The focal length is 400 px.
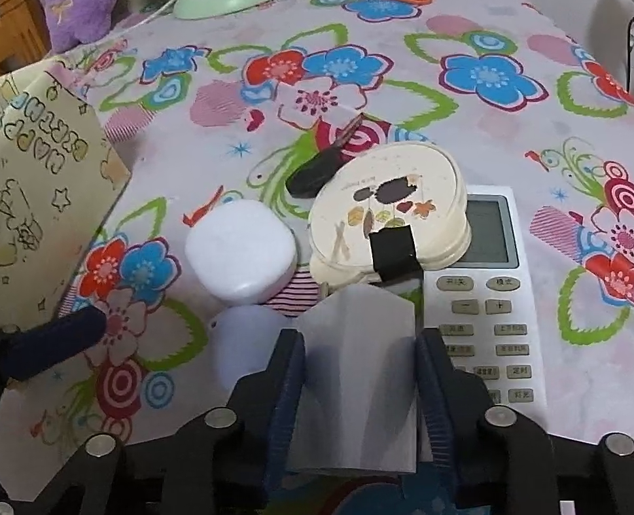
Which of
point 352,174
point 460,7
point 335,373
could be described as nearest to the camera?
point 335,373

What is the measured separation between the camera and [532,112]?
8.90 inches

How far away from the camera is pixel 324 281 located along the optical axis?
6.69 inches

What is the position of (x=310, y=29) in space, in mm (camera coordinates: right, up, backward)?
(-11, 215, -339)

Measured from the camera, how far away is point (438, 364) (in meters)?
0.099

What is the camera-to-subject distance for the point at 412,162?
6.93 inches

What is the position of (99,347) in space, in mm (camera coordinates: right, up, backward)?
(-108, -45, -175)

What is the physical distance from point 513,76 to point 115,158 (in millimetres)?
285

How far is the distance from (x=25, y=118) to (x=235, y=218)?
122 mm

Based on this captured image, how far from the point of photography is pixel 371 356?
0.114 m

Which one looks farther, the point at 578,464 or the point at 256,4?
the point at 256,4

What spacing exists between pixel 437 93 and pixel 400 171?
0.110 m

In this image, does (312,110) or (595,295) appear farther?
(312,110)

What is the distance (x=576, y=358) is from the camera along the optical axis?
13.6 cm

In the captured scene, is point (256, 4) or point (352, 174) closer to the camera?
point (352, 174)

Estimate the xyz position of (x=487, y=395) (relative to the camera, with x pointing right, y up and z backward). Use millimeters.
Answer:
(40, -33, -86)

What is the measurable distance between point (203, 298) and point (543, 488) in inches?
6.30

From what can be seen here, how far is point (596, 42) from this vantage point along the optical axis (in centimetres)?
57.7

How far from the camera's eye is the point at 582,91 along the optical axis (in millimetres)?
237

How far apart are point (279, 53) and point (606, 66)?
737 mm

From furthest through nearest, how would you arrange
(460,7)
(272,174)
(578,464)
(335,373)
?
1. (460,7)
2. (272,174)
3. (335,373)
4. (578,464)

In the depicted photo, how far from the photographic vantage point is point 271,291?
16.9 centimetres

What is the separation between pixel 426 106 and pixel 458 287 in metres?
0.146
